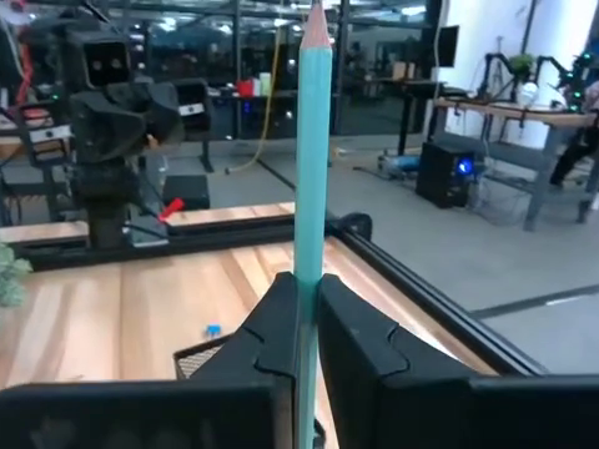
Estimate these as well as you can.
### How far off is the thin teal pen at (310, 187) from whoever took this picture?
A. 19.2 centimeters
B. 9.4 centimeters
B

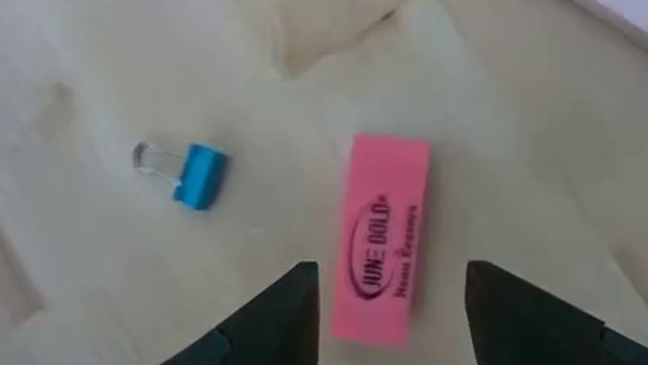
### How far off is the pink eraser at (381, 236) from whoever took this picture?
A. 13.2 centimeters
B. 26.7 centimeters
A

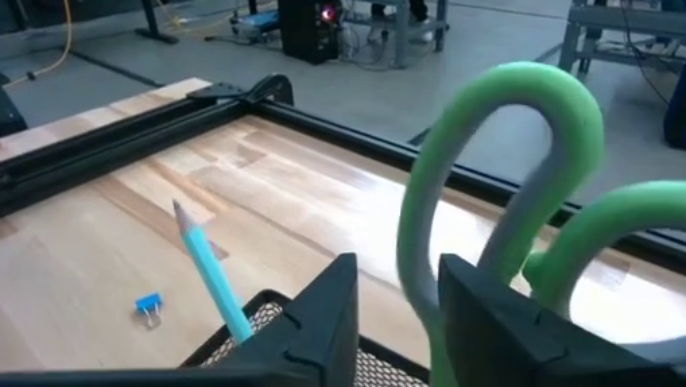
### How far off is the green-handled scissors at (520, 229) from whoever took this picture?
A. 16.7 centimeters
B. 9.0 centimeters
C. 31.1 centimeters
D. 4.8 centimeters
B

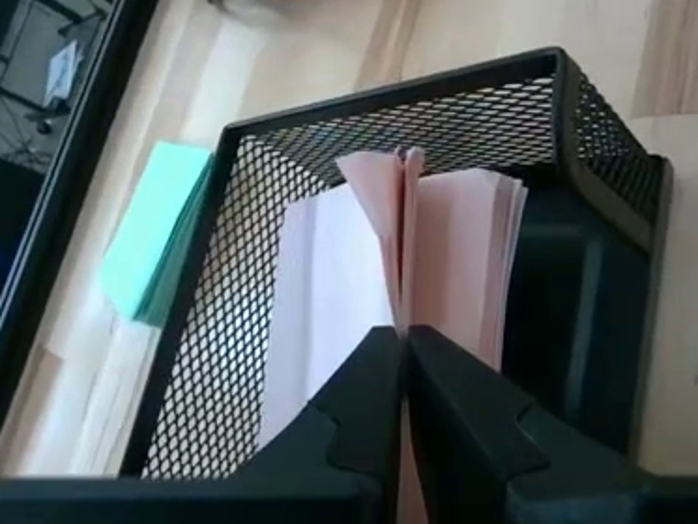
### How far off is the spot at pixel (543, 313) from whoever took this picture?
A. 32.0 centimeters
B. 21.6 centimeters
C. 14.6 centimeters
C

